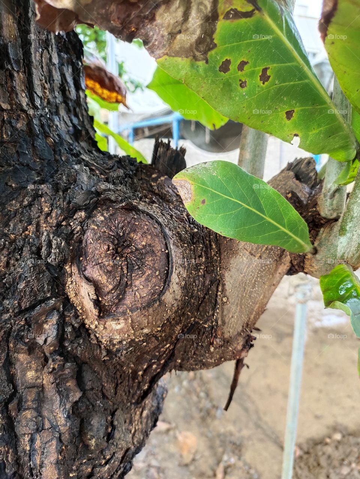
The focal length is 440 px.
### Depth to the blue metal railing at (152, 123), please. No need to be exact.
around 4.6 m

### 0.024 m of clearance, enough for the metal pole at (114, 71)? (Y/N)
N

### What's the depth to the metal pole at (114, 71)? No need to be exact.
around 3.2 m

